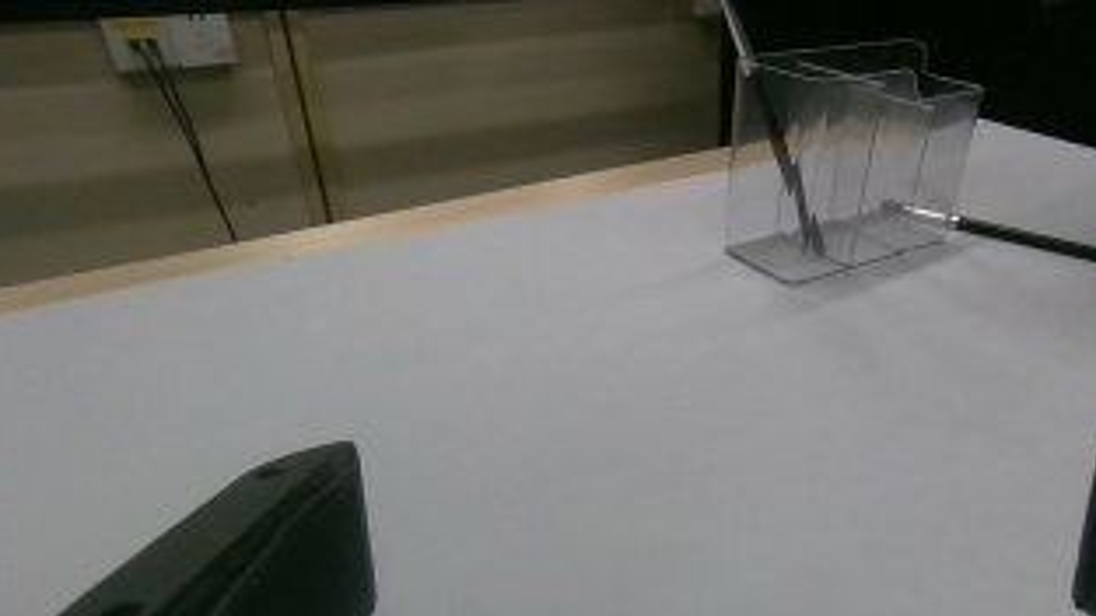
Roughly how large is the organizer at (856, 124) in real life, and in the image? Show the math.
Physical size ≈ 12.3 cm
Opposite edges: (846, 272), (861, 48)
Size in the image = √((861 - 846)² + (272 - 48)²) = 225 px
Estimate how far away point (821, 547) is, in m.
0.24
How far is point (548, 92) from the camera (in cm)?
156.9
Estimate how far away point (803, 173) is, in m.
0.36
